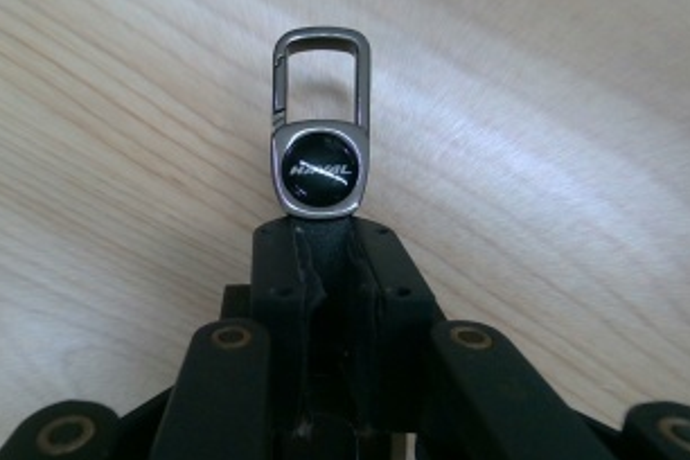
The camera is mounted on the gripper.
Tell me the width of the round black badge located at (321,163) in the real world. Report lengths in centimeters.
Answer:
1.4 cm
